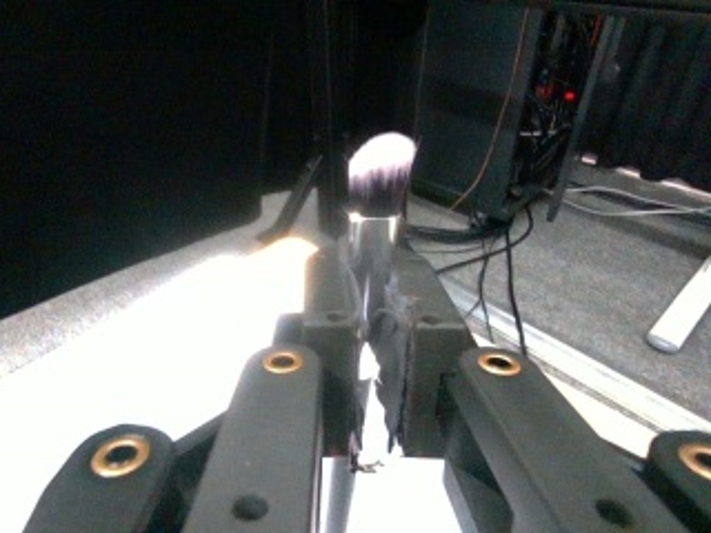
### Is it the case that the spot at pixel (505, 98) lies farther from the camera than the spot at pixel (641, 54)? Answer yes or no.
no

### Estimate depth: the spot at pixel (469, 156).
1.55 meters

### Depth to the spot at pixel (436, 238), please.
1.61 meters

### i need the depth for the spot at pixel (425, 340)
0.08 meters

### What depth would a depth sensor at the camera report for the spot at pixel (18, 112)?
0.63 meters

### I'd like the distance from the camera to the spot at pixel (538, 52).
1.35 meters

